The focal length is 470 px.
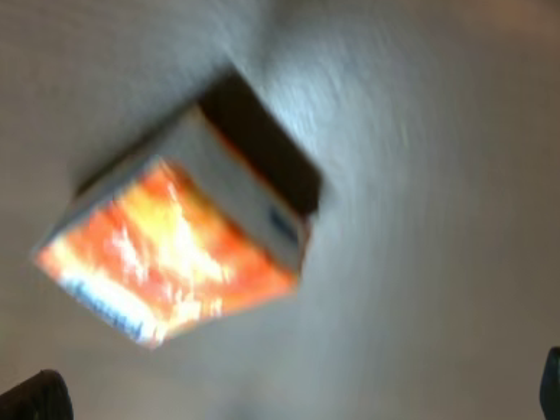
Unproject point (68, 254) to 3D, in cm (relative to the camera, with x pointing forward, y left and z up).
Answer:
(14.0, 6.3, -1.3)

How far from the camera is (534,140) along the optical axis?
0.116m

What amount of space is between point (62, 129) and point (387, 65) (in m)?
0.104

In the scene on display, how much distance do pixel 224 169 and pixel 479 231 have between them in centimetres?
7.7

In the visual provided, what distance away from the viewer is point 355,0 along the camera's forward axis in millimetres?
107

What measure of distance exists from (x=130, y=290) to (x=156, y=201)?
3.7 cm

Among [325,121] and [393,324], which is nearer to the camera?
[325,121]

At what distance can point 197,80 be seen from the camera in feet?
0.427

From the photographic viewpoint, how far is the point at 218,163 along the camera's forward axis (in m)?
0.130

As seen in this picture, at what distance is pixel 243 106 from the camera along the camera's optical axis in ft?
0.432

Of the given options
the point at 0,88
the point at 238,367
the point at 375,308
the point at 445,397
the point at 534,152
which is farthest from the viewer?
the point at 238,367

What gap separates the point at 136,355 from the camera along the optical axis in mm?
241

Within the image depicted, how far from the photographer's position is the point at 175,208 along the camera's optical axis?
119 mm

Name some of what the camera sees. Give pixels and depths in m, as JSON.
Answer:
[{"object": "orange box", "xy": [182, 230], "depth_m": 0.123}]

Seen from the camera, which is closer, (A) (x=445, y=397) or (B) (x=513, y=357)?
(B) (x=513, y=357)

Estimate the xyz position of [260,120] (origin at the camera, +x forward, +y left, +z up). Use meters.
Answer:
(0.133, 0.005, 0.025)

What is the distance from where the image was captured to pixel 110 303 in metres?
0.147

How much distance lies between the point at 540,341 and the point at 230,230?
0.120 meters
